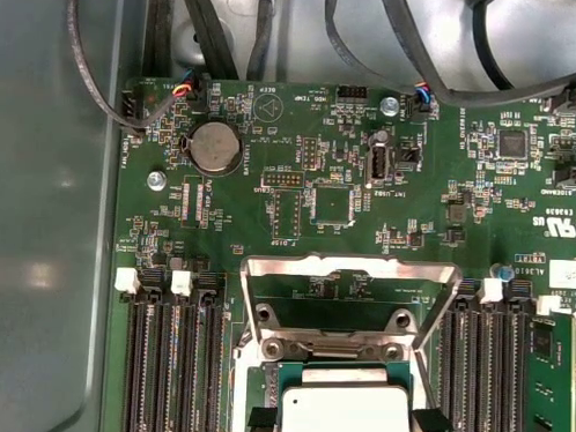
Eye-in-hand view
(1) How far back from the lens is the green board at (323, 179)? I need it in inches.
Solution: 7.4 in
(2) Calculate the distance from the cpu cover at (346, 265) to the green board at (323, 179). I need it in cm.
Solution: 3.6 cm
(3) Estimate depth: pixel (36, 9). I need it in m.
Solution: 0.140 m
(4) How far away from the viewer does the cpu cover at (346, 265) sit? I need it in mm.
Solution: 181 mm
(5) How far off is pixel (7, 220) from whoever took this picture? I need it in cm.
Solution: 12.9 cm
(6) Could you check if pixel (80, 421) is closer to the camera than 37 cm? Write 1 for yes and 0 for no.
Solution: 1
